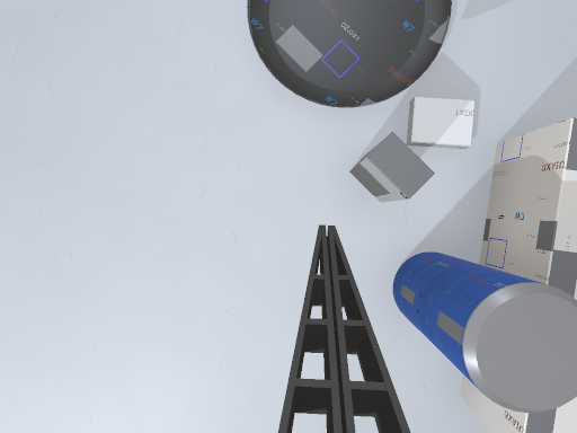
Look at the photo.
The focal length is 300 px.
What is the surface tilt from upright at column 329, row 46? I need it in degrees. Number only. 90
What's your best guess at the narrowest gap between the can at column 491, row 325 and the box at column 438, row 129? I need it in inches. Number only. 4
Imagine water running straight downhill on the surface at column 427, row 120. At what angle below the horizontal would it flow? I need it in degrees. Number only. 0
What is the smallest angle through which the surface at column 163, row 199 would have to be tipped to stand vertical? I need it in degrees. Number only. 90
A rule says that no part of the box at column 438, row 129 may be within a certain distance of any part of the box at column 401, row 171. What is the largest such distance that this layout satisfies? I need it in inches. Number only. 1
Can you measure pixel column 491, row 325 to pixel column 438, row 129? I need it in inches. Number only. 7
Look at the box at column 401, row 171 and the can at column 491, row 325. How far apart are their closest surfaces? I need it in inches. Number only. 2
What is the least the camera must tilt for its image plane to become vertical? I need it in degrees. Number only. 88
